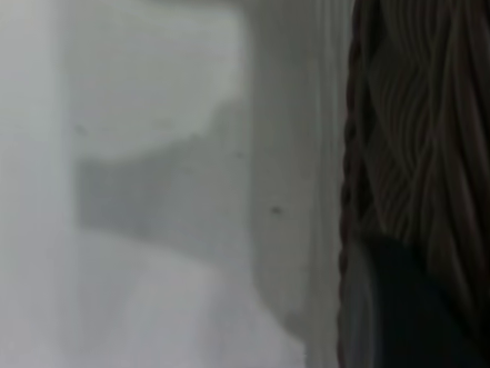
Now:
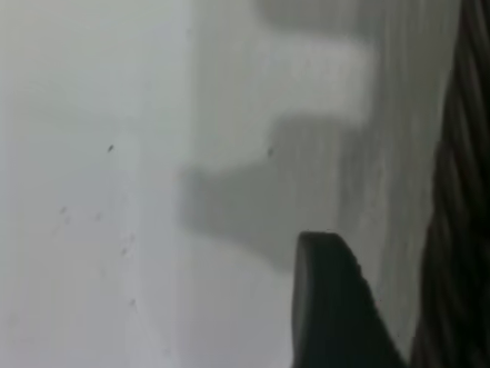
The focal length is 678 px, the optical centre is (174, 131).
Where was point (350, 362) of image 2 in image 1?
on the gripper
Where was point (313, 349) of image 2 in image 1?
on the gripper
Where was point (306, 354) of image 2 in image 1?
on the gripper
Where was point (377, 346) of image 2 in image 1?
on the gripper
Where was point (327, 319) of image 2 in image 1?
on the gripper
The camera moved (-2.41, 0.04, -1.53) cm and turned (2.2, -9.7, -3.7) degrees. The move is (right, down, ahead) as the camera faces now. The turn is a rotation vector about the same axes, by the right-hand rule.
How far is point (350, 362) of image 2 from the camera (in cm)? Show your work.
Match in image 1: it moves with the camera, so can't triangulate
Depth by eye ≈ 8.2 cm
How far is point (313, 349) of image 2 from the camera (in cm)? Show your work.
Match in image 1: it moves with the camera, so can't triangulate
Depth by eye ≈ 8.6 cm
